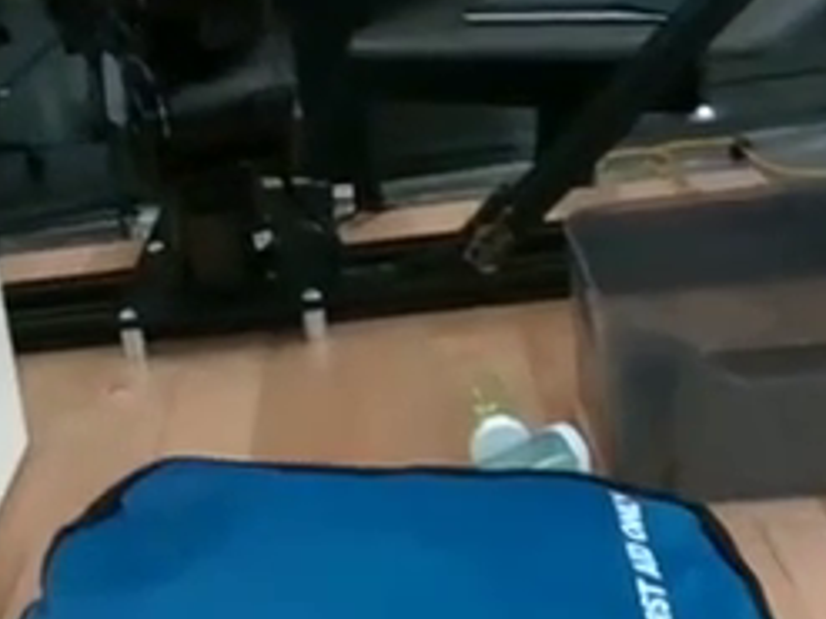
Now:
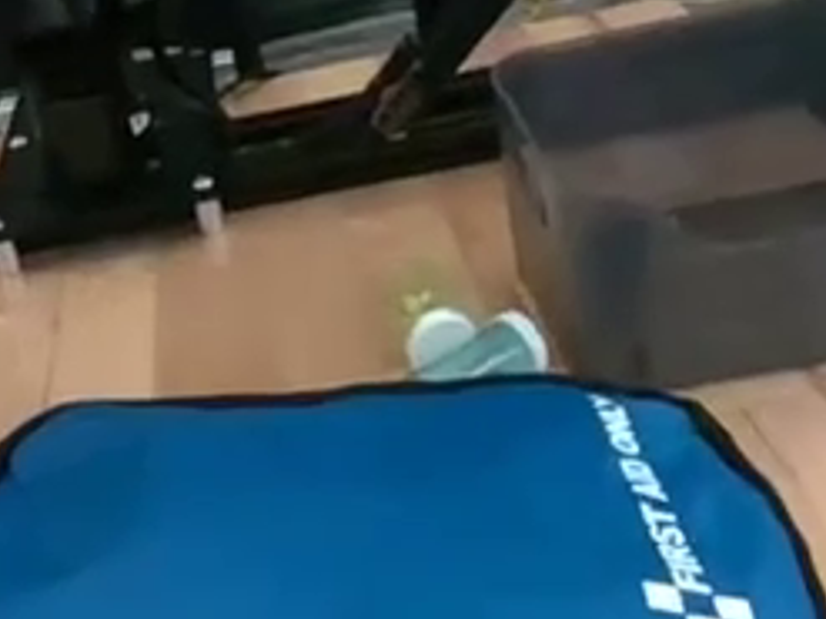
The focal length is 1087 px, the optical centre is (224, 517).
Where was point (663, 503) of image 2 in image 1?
[657, 580]
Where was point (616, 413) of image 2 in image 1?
[631, 507]
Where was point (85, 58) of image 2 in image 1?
[220, 182]
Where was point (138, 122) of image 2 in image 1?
[261, 239]
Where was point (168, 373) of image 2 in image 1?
[263, 444]
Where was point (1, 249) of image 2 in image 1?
[131, 335]
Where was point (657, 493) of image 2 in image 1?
[653, 572]
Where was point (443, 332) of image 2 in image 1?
[501, 435]
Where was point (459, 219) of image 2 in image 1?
[534, 344]
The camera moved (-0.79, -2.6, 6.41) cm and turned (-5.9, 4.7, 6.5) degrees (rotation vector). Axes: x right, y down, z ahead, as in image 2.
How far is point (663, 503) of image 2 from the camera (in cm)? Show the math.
Same point in image 1: (657, 580)
Lens distortion: small
With the camera's turn undone = (657, 580) rotated by (5.9, -4.7, -6.5) degrees = (555, 425)
Parallax in x = 555 - 663 = -108 px
Pixels from centre = 555 - 224 = 331 px
Depth = (focal length * move right - pixels from centre * move ahead) / parallax = (1087 * (-0.79) - 331 * 6.41) / (-108) = (-858.73 - 2121.71) / (-108) = -2980.44 / (-108) = 27.6 cm
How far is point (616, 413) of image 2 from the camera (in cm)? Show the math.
Same point in image 1: (631, 507)
Lens distortion: small
With the camera's turn undone = (631, 507) rotated by (5.9, -4.7, -6.5) degrees = (525, 356)
Parallax in x = 525 - 616 = -91 px
Pixels from centre = 525 - 224 = 301 px
Depth = (focal length * move right - pixels from centre * move ahead) / parallax = (1087 * (-0.79) - 301 * 6.41) / (-91) = (-858.73 - 1929.41) / (-91) = -2788.14 / (-91) = 30.6 cm
